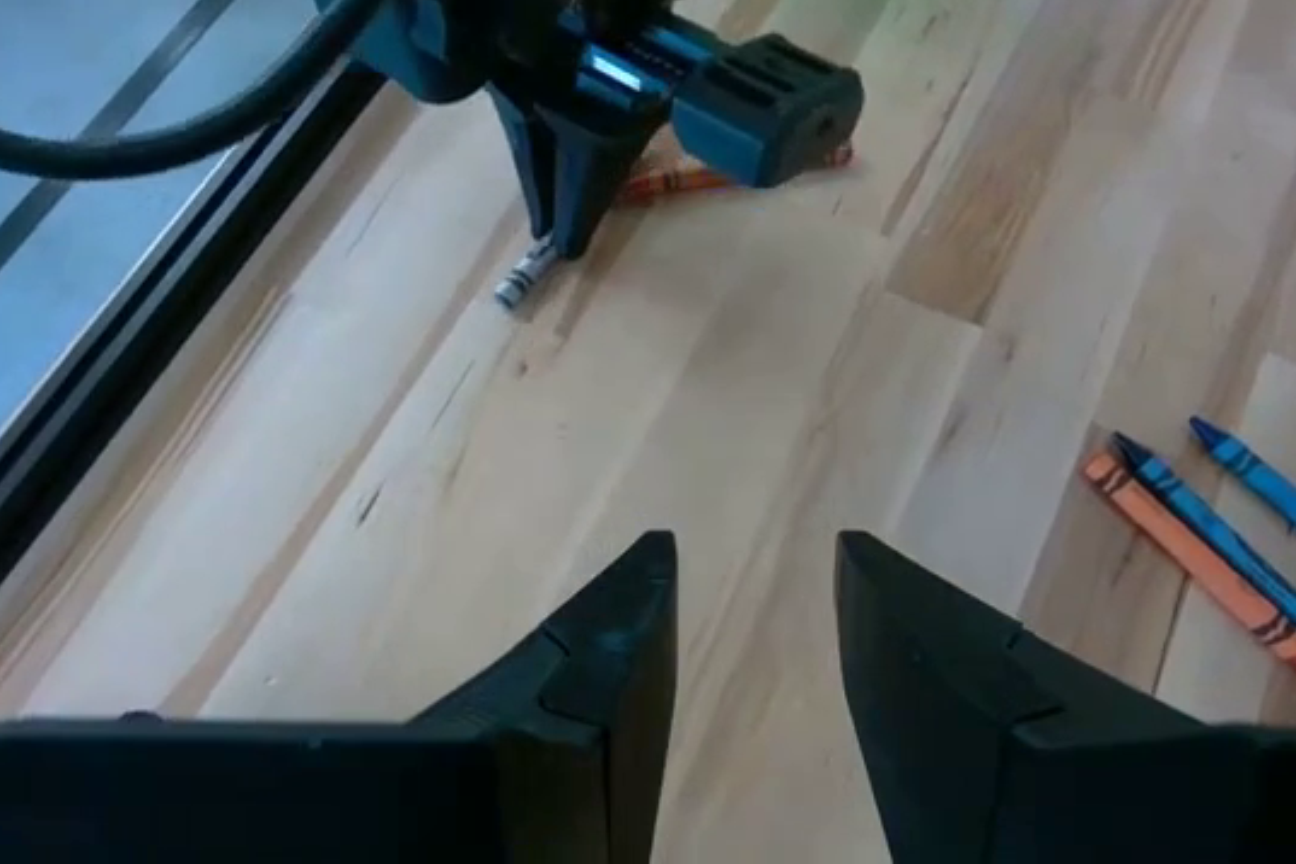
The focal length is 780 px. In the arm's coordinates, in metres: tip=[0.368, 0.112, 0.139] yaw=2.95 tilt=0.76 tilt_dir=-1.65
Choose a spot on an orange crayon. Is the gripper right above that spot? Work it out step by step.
Orange crayon: pixel (1244, 602)
Where the gripper would land: (777, 683)
Error right in the picture ~ 0.142 m
Error up in the picture ~ 0.021 m
Picture right, in the arm's axes = (cos(yaw), sin(yaw)) = (cos(2.95), sin(2.95)) = (-0.982, 0.190)
Picture up, in the arm's axes = (-sin(yaw), cos(yaw)) = (-0.190, -0.982)
Move = error right * picture right + error up * picture up = 0.142 * (-0.982, 0.190) + 0.021 * (-0.190, -0.982) = (-0.143, 0.006) m
Goal = tip + move = (0.368, 0.112) + (-0.143, 0.006) = (0.225, 0.118) m
Length of the move = sqrt((-0.143)**2 + 0.006**2) = 0.143 m
Lined up (within 0.02 m)? 0.143 >= 0.02, so no
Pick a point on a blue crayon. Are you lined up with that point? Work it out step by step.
Blue crayon: pixel (1147, 466)
Where the gripper would land: (777, 683)
Error right in the picture ~ 0.121 m
Error up in the picture ~ 0.064 m
Picture right, in the arm's axes = (cos(yaw), sin(yaw)) = (cos(2.95), sin(2.95)) = (-0.982, 0.190)
Picture up, in the arm's axes = (-sin(yaw), cos(yaw)) = (-0.190, -0.982)
Move = error right * picture right + error up * picture up = 0.121 * (-0.982, 0.190) + 0.064 * (-0.190, -0.982) = (-0.131, -0.040) m
Goal = tip + move = (0.368, 0.112) + (-0.131, -0.040) = (0.237, 0.072) m
Length of the move = sqrt((-0.131)**2 + (-0.040)**2) = 0.137 m
Lined up (within 0.02 m)? 0.137 >= 0.02, so no
